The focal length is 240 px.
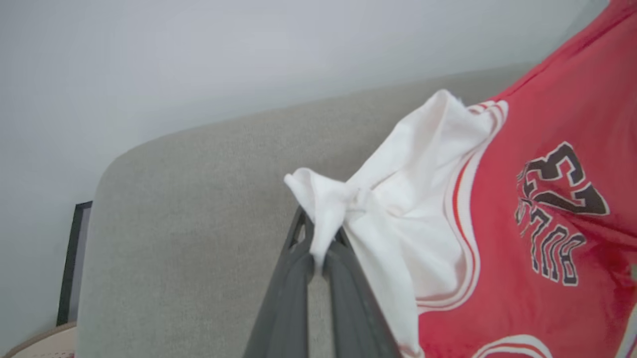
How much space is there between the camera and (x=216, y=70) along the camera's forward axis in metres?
0.404

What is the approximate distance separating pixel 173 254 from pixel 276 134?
8.17 inches

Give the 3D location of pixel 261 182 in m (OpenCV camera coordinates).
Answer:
(-0.076, 0.016, 0.324)

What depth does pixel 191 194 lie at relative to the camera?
0.326m

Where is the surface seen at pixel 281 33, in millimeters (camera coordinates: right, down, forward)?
(-58, -214, 376)

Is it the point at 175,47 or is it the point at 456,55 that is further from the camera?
the point at 456,55

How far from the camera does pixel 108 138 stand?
18.24 inches

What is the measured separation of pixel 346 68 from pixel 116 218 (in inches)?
17.37

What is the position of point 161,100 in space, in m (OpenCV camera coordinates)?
(-0.279, -0.126, 0.425)

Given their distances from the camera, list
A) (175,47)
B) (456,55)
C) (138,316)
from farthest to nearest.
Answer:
(456,55) → (175,47) → (138,316)

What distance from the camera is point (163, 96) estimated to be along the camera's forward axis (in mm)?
420

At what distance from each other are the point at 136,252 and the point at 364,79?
471 millimetres

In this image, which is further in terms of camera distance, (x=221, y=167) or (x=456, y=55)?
(x=456, y=55)

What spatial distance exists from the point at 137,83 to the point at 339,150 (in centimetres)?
35.0

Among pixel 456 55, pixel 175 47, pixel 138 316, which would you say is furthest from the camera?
pixel 456 55

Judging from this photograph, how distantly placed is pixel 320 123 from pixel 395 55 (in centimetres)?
22.1

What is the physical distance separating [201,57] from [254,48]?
3.29 inches

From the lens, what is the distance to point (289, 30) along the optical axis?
374 mm

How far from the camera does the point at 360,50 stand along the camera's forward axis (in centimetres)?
43.3

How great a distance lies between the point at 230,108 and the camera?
474mm

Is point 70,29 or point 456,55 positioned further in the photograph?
point 456,55

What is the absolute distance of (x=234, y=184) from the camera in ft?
1.072

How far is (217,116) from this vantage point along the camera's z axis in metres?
0.481
